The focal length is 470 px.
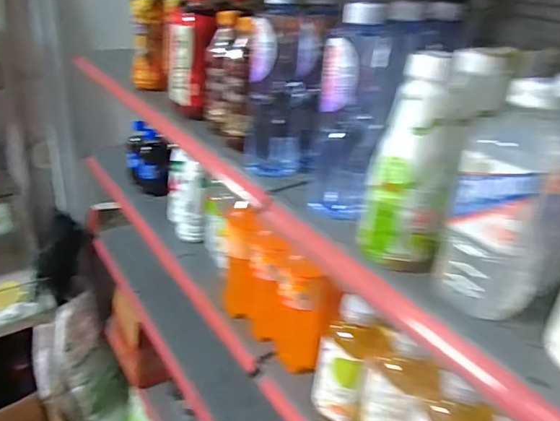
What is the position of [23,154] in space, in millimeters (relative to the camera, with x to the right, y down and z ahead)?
(-786, -174, 1428)

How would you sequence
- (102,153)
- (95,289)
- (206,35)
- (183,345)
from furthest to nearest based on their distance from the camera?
(95,289), (102,153), (183,345), (206,35)

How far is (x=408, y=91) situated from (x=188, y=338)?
32.72 inches

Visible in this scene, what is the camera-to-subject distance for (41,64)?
4.389 ft

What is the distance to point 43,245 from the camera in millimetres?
1563

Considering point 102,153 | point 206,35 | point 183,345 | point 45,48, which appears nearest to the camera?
point 206,35

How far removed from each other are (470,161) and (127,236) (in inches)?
47.34

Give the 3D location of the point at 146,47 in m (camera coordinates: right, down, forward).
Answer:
(-0.263, -0.321, 0.904)

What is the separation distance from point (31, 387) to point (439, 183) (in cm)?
158.2

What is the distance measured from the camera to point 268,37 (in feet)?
1.80

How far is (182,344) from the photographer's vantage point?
1082 millimetres

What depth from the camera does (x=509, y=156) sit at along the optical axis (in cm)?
36.0

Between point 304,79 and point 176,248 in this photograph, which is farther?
point 176,248

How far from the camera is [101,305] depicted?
5.468 ft

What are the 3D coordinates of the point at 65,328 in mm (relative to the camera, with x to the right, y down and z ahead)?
(-662, 359, 1486)

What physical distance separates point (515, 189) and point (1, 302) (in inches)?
58.31

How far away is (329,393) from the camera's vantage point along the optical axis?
63.2 cm

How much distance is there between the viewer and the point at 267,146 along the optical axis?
0.61 metres

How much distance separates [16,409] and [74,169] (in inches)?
30.60

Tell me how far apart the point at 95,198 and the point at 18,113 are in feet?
1.15

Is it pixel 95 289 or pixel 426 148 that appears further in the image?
pixel 95 289

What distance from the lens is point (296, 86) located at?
0.60 meters

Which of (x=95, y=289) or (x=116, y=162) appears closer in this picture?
(x=116, y=162)
